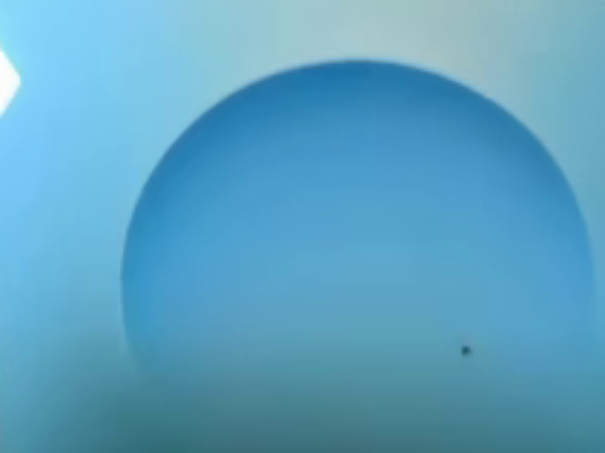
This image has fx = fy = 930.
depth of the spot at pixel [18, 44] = 7 cm
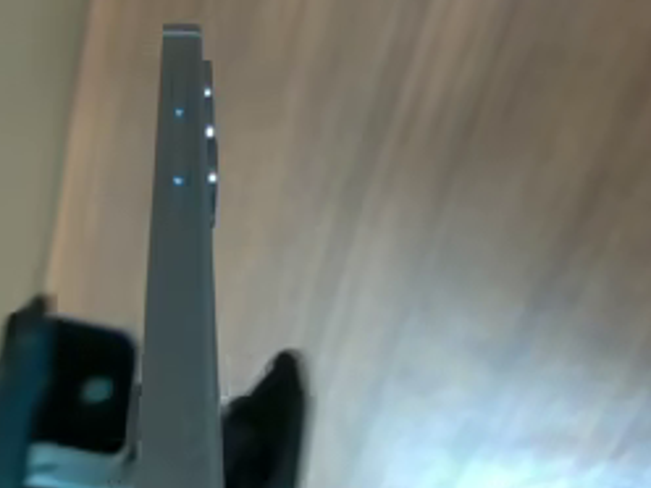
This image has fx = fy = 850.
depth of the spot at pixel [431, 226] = 42 cm
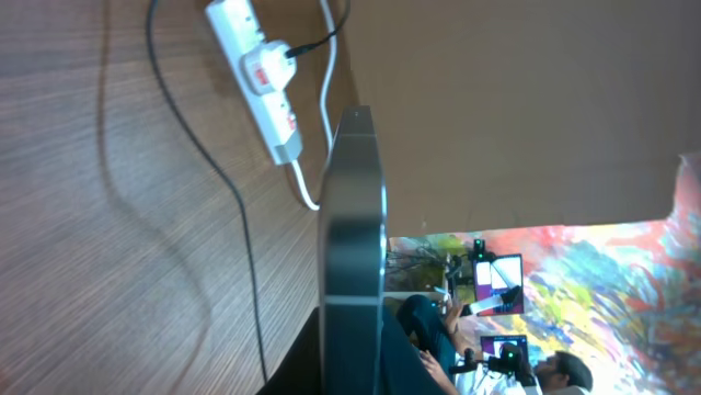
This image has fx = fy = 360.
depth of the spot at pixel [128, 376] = 27 cm
